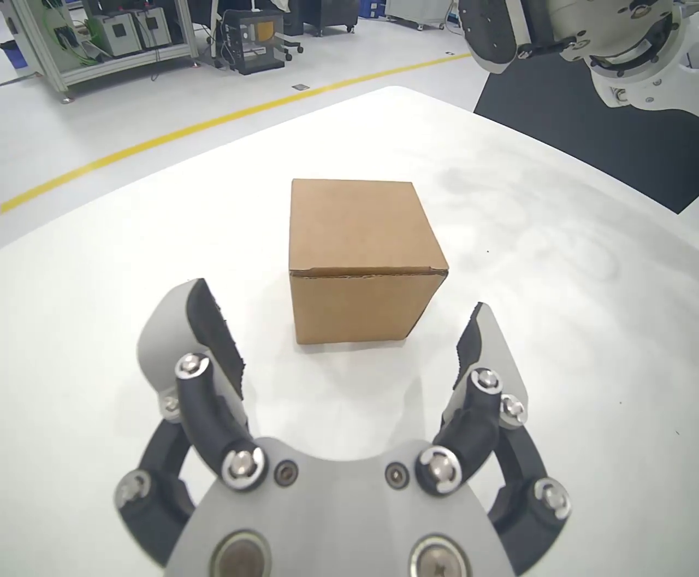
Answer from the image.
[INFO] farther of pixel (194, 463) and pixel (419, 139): pixel (419, 139)
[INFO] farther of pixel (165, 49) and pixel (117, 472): pixel (165, 49)
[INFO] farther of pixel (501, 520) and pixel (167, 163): pixel (167, 163)
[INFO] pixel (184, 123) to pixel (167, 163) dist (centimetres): 48.8
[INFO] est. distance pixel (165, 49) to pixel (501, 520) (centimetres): 332.2
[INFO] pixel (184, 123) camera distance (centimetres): 164.3
